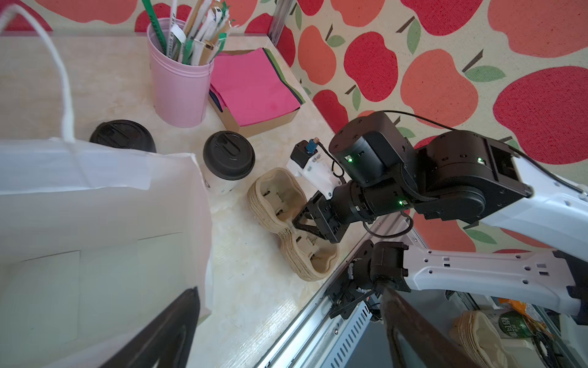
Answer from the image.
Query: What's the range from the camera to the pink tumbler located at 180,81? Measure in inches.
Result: I'd estimate 14.0in.
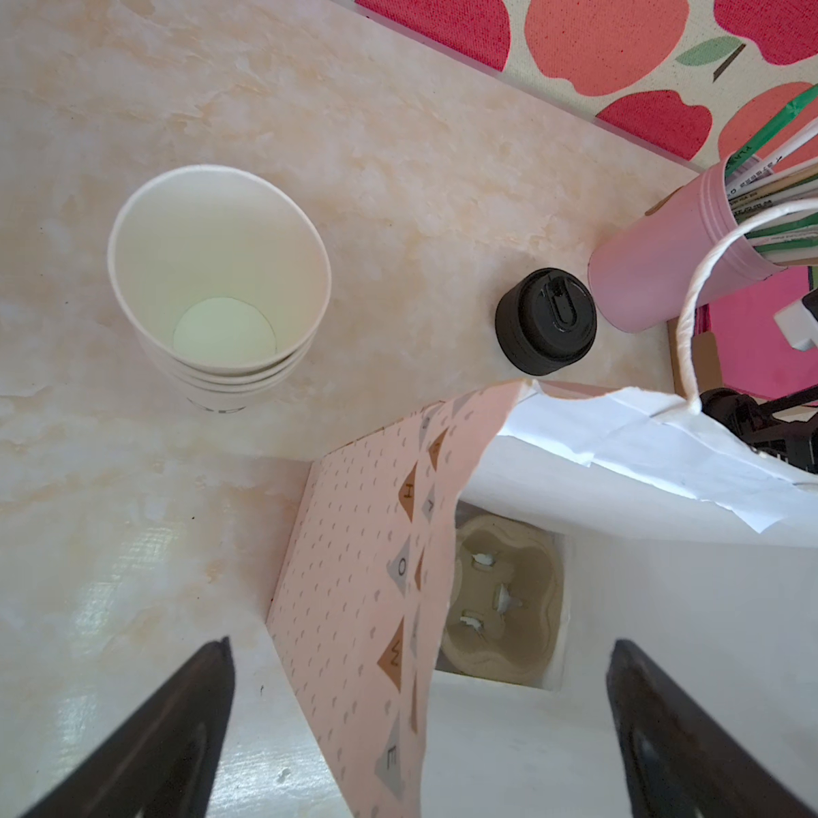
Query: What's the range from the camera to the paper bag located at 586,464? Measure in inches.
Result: I'd estimate 6.3in.
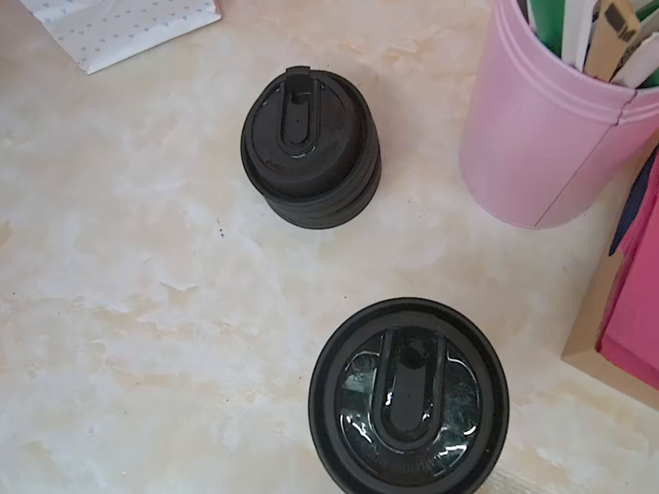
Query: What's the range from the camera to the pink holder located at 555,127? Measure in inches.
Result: I'd estimate 9.5in.
